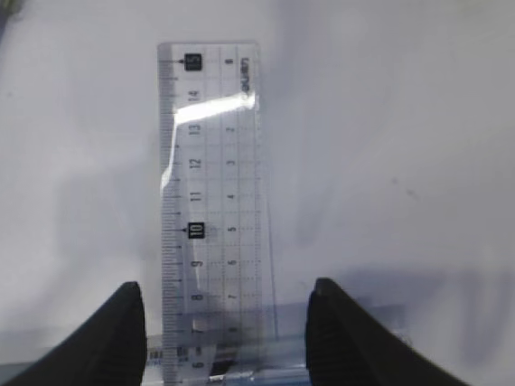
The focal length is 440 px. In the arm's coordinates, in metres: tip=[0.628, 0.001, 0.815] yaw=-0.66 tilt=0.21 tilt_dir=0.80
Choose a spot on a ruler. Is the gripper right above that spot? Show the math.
Ruler: pixel (210, 227)
Where the gripper would land: (221, 270)
Gap right in the image ≈ -0.003 m
Gap up in the image ≈ 0.014 m
Image right, in the arm's axes = (cos(yaw), sin(yaw)) = (cos(-0.66), sin(-0.66)) = (0.790, -0.613)
Image up, in the arm's axes = (-sin(yaw), cos(yaw)) = (0.613, 0.790)
Move = gap right * image right + gap up * image up = -0.003 * (0.790, -0.613) + 0.014 * (0.613, 0.790) = (0.006, 0.013) m
Goal = tip + move = (0.628, 0.001) + (0.006, 0.013) = (0.634, 0.014) m
Distance to move = sqrt(0.006^2 + 0.013^2) = 0.014 m
Lined up (within 0.02 m)? 0.014 < 0.02, so yes
